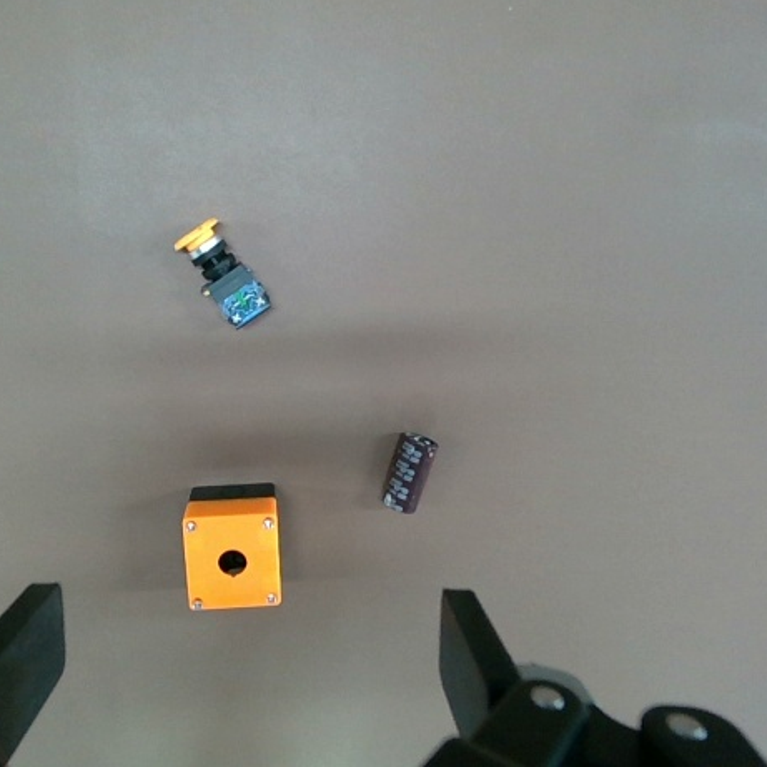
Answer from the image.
1. What direction should the gripper shift laterally to get closer to the dark cylinder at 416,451?
Right
2. The orange box at 232,521 right or left of gripper?
Left
